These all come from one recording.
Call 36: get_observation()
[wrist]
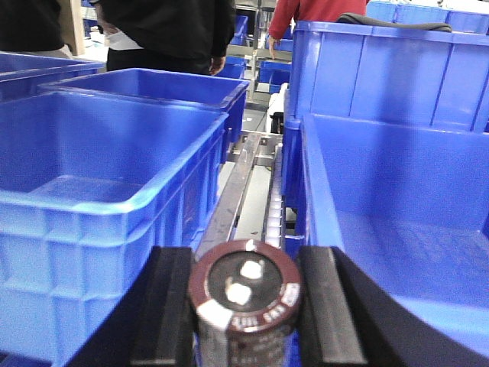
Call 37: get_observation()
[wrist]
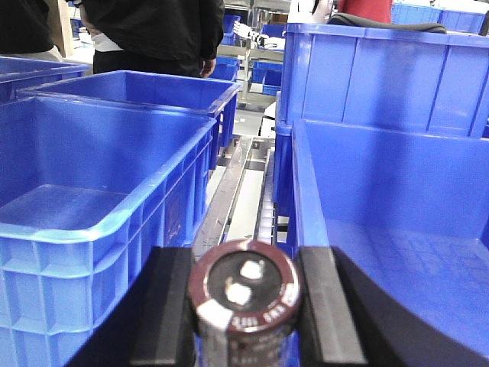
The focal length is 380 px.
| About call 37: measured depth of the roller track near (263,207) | 68.8 cm |
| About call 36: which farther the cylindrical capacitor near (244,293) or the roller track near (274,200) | The roller track |
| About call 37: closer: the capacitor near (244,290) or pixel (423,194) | The capacitor near (244,290) |
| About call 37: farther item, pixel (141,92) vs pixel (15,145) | Pixel (141,92) |
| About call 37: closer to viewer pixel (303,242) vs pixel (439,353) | Pixel (439,353) |
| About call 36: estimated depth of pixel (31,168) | 61.2 cm |
